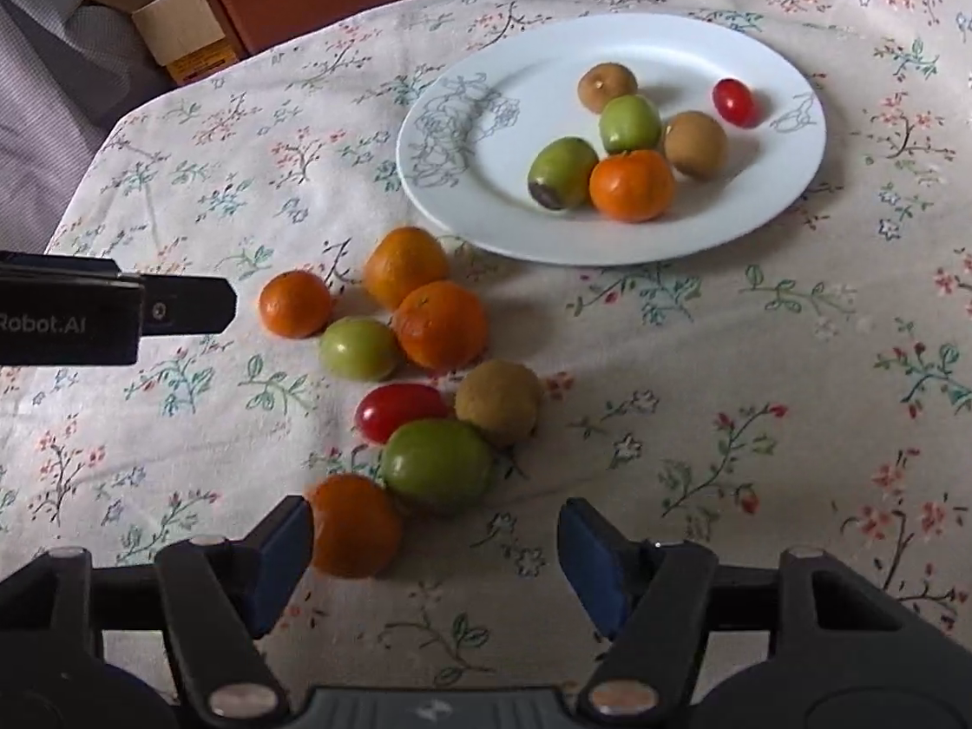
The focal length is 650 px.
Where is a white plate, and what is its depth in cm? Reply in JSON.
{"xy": [472, 137], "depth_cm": 31.1}
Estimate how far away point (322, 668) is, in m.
0.181
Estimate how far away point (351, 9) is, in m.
0.432
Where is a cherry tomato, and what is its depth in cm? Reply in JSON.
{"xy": [732, 98], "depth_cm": 25.6}
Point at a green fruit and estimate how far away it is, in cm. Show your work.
Position in the image: (559, 176)
Endpoints: (532, 165), (588, 180)
Apparent size = sqrt((588 - 532)**2 + (180 - 165)**2) = 58 px
Real size ~ 2.3 cm
Distance = focal length * real size / apparent size = 650 * 2.3 / 58 = 25.8 cm
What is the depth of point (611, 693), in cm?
5.8
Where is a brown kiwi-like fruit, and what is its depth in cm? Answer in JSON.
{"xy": [607, 78], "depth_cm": 27.5}
